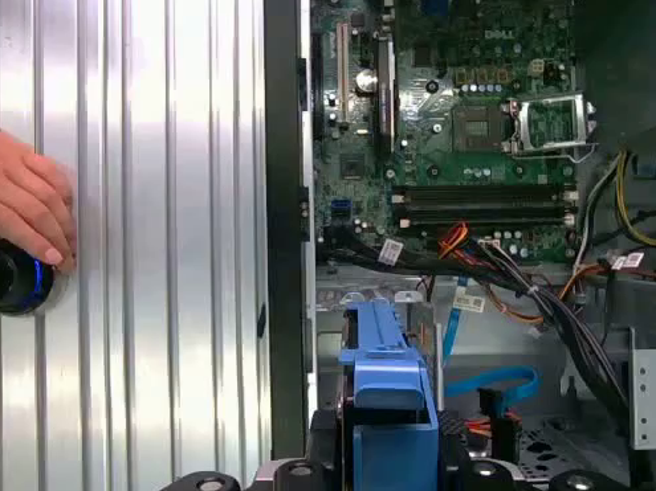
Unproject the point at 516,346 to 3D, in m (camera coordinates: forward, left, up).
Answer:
(0.472, -0.171, -0.092)

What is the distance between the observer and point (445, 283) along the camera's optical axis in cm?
41.9

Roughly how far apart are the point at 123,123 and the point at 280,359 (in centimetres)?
29.7

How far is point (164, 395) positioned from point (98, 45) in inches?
12.70

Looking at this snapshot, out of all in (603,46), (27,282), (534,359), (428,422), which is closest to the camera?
(428,422)

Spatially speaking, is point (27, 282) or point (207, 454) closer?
point (27, 282)

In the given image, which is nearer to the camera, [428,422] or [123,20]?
[428,422]

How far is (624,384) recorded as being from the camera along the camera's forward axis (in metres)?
0.343

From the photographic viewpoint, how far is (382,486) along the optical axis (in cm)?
12.9

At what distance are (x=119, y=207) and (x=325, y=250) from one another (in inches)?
7.78

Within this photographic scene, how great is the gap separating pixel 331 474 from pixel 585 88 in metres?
0.438

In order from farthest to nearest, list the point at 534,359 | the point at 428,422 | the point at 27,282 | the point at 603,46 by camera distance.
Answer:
1. the point at 534,359
2. the point at 27,282
3. the point at 603,46
4. the point at 428,422

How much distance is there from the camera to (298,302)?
300mm

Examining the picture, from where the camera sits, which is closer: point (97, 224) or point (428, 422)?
point (428, 422)

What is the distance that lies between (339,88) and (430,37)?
0.094 metres

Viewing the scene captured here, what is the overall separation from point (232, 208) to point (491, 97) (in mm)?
250

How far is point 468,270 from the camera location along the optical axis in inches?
15.43

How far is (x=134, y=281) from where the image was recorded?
18.91 inches

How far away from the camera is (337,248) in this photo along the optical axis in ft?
1.367

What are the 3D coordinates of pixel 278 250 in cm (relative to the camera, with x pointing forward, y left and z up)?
(30.2, 2.8, -0.3)

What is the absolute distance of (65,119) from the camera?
18.95 inches

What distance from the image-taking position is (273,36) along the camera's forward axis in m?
0.301

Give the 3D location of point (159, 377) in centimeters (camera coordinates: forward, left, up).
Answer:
(47.9, 15.0, -11.9)
